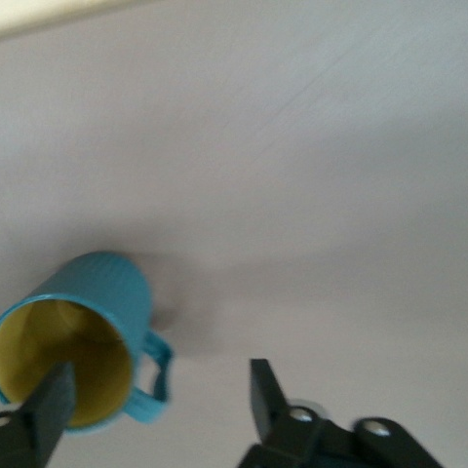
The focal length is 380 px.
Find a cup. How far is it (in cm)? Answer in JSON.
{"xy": [85, 317], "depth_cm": 28.0}
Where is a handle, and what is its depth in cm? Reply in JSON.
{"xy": [143, 407], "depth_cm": 22.6}
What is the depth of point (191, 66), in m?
0.260
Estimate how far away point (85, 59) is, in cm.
25.8
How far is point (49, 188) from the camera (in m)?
0.278
